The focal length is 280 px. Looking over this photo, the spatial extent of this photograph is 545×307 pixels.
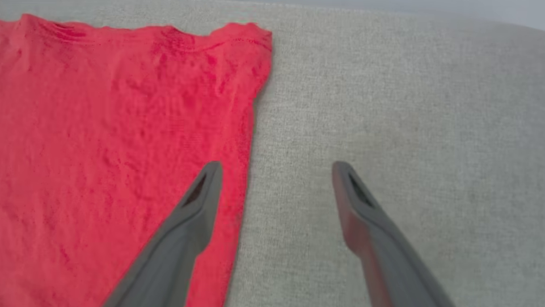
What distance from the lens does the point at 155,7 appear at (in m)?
0.256

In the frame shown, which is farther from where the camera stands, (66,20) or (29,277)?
(66,20)

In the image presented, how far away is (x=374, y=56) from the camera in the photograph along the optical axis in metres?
0.234

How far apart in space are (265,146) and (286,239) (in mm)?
70

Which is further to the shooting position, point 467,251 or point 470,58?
point 470,58

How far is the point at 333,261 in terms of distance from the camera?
0.191 m

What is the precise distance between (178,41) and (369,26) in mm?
169

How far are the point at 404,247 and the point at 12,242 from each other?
265 millimetres

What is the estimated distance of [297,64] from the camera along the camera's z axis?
23.1 cm

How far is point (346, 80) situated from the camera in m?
0.226

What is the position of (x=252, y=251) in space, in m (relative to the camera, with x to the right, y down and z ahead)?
(-0.014, 0.068, 0.193)

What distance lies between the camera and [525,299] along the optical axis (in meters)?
0.185

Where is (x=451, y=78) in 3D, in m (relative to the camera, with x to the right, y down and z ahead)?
(0.150, -0.064, 0.229)

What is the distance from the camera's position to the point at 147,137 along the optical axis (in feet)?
0.708

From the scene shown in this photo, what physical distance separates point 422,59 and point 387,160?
9.9cm

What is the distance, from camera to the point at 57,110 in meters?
0.224

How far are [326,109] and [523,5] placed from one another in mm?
416

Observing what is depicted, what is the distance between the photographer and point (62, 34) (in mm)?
248

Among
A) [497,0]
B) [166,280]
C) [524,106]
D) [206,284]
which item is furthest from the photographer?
[497,0]

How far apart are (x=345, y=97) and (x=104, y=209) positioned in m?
0.203

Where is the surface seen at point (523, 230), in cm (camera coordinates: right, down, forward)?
(18.5, 5.7, 19.7)

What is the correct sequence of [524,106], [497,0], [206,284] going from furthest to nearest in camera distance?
[497,0] → [524,106] → [206,284]

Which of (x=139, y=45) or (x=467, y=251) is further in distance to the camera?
(x=139, y=45)
